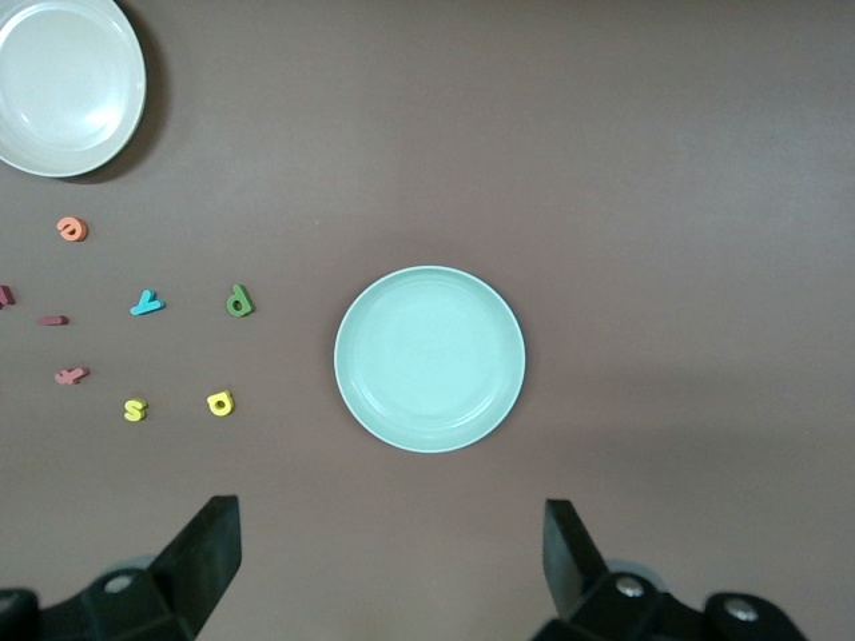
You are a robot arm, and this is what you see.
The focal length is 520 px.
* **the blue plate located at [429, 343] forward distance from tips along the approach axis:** 0.394m
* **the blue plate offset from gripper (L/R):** right 0.013m
